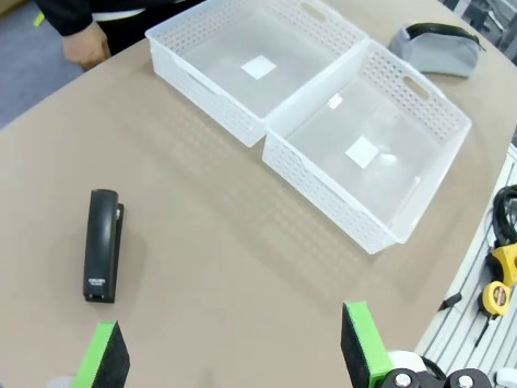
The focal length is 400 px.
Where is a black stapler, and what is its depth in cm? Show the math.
Pixel: (105, 224)
Endpoints: (97, 300), (108, 191)
Size in the image = √((108 − 97)² + (300 − 191)²) = 110 px
Real size ≈ 11.6 cm
Distance from the camera = focal length × real size ÷ size in the image = 400 × 11.6 ÷ 110 = 42.2 cm
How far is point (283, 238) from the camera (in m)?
0.475
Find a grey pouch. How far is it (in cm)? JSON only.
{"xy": [435, 47], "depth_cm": 61.5}
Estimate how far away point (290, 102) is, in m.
0.475
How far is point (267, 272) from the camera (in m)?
0.454
